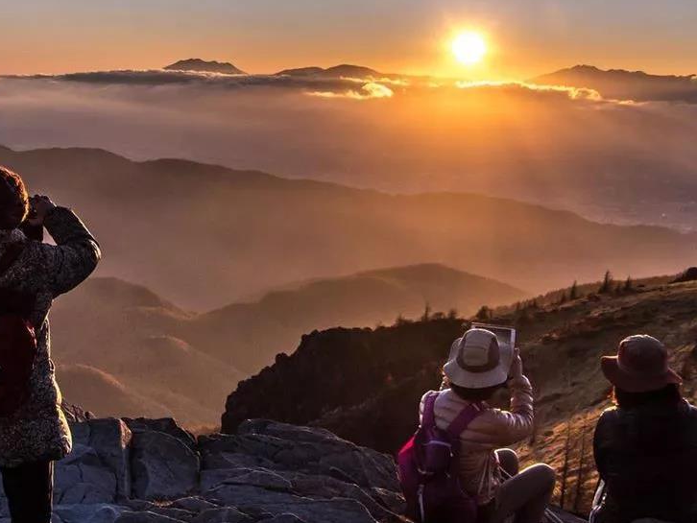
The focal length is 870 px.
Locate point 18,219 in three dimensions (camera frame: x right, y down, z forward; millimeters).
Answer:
(-1674, -213, 4294)

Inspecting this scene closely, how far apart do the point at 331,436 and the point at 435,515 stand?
4.91 m

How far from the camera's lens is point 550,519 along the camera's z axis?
24.8 ft

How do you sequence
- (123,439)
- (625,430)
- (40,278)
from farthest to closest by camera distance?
(123,439), (625,430), (40,278)

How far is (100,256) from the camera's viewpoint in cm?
463

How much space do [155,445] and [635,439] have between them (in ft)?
18.4

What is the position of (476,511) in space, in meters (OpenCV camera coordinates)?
(0.86, 1.69, 5.98)

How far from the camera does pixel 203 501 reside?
25.2 ft

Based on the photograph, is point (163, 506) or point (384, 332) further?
point (384, 332)

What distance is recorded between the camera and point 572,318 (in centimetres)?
1860

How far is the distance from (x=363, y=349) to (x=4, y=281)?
73.4 feet

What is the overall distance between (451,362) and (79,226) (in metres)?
2.45

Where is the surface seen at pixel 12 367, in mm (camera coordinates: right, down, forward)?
(-1651, 521, 4177)

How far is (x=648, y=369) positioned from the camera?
17.8 feet

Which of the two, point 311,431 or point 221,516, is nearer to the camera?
point 221,516

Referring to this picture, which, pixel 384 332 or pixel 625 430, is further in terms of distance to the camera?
pixel 384 332

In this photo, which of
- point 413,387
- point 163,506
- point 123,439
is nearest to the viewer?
point 163,506

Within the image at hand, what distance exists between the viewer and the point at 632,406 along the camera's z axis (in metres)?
5.56

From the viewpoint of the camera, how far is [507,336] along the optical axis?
5.81 m

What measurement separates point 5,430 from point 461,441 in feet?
9.07

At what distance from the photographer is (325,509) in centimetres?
738

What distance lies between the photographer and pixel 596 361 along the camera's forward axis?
49.0 ft

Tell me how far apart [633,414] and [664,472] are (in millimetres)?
424
